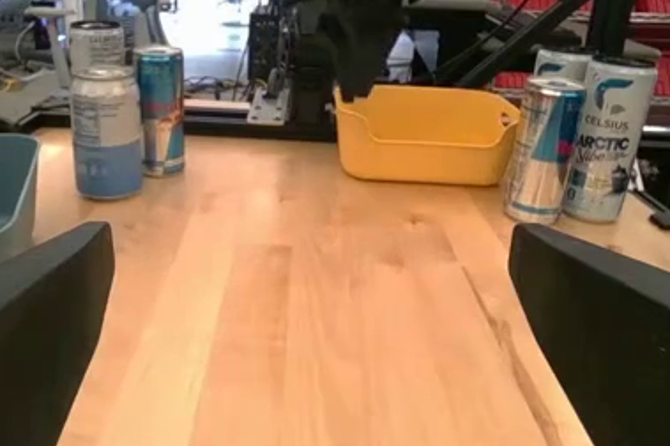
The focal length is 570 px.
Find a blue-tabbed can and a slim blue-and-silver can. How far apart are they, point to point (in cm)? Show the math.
Blue-tabbed can: at (156, 59), depth ≈ 58.7 cm
Slim blue-and-silver can: at (105, 89), depth ≈ 54.7 cm
Offset across the image ≈ 5.4 cm
Depth offset = 58.7 - 54.7 = 4.0 cm
Straight-line distance = √(offset across the image² + depth offset²) = √(5.4² + 4.0²) = 6.7 cm
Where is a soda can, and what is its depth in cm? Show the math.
Position in the image: (619, 78)
Opposite edges: (578, 134), (637, 145)
Size in pixels = √((637 - 578)² + (145 - 134)²) = 60 px
True size ≈ 5.7 cm
Distance = focal length × true size / size in pixels = 570 × 5.7 / 60 = 54.1 cm
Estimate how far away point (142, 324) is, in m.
0.374
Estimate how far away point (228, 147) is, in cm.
70.3
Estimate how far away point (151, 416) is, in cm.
30.1
